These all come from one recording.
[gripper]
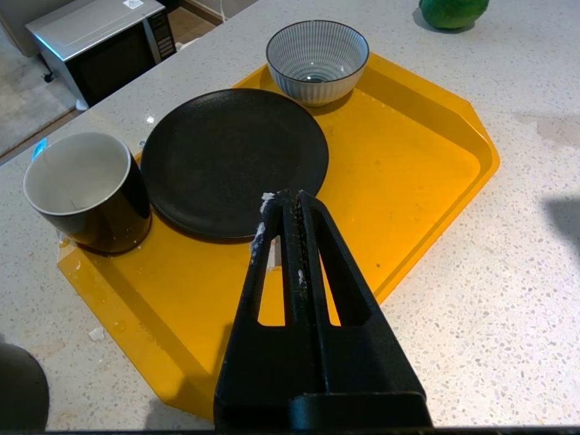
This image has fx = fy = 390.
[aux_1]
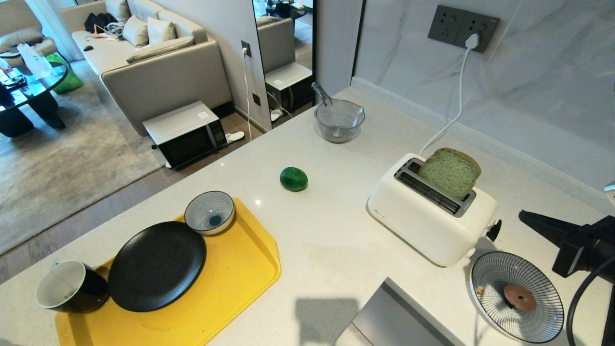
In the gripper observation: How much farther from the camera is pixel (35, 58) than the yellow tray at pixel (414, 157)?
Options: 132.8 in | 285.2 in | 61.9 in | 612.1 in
61.9 in

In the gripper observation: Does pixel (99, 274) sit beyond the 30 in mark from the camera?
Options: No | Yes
No

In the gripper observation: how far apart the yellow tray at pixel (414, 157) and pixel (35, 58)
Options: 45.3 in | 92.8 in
92.8 in

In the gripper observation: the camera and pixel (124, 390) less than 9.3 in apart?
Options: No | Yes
No

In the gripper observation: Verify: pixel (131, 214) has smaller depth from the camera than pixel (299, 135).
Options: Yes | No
Yes

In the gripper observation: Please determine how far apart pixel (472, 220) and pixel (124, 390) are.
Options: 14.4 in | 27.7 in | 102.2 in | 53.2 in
14.4 in

